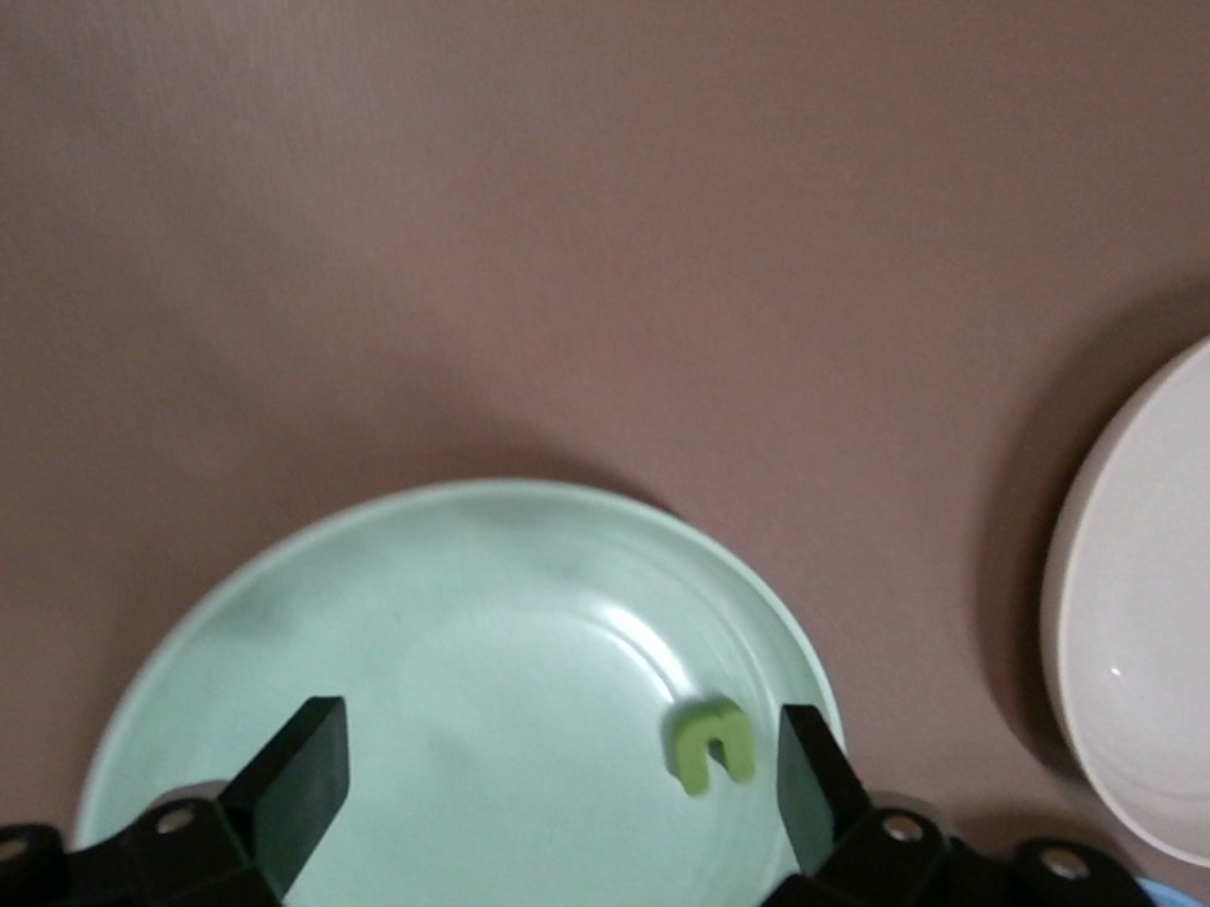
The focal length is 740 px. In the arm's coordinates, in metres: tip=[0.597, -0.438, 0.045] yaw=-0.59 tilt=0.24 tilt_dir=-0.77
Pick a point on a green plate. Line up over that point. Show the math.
Green plate: pixel (511, 632)
Going straight down, the gripper lands at: (537, 661)
Error right in the picture ≈ -0.006 m
Error up in the picture ≈ 0.009 m
Picture right, in the arm's axes = (cos(yaw), sin(yaw)) = (cos(-0.59), sin(-0.59)) = (0.831, -0.556)
Picture up, in the arm's axes = (-sin(yaw), cos(yaw)) = (0.556, 0.831)
Move = error right * picture right + error up * picture up = -0.006 * (0.831, -0.556) + 0.009 * (0.556, 0.831) = (0.000, 0.011) m
Target = tip + move = (0.597, -0.438) + (0.000, 0.011) = (0.597, -0.427) m
Length of the move = sqrt(0.000^2 + 0.011^2) = 0.011 m
Lined up already (within 0.02 m)? 0.011 < 0.02, so yes
